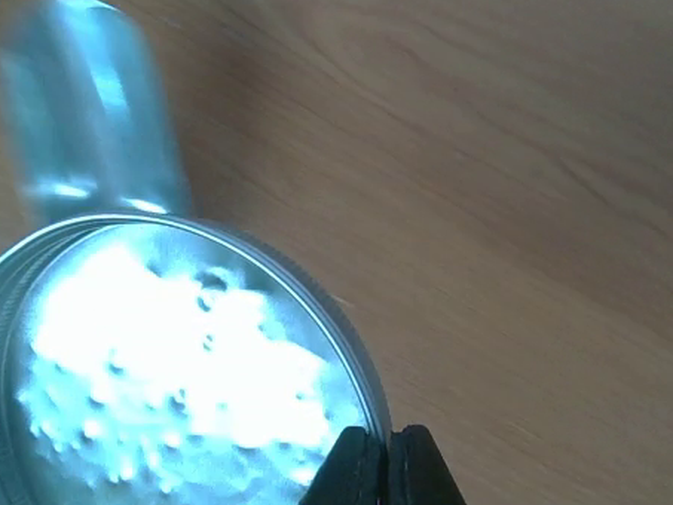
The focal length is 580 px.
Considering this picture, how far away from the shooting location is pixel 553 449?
230mm

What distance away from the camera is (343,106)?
0.26 m

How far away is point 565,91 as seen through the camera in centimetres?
24.3

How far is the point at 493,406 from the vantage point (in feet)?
0.78

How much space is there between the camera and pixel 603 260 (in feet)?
0.76

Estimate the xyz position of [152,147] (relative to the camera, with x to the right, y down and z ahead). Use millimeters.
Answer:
(-71, -41, 232)

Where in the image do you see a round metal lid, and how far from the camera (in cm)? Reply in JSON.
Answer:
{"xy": [159, 418], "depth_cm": 11.1}

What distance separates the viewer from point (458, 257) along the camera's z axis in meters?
0.25

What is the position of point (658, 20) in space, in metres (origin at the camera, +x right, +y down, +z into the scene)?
(0.138, -0.100, 0.238)

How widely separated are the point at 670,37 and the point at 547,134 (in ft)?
0.22

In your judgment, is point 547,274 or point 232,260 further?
point 547,274

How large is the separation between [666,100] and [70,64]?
0.24m

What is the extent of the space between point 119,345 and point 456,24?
0.21 metres

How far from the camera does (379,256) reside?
253 mm

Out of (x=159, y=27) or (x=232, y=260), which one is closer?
(x=232, y=260)

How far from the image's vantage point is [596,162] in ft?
0.78

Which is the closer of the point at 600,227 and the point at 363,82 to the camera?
the point at 600,227
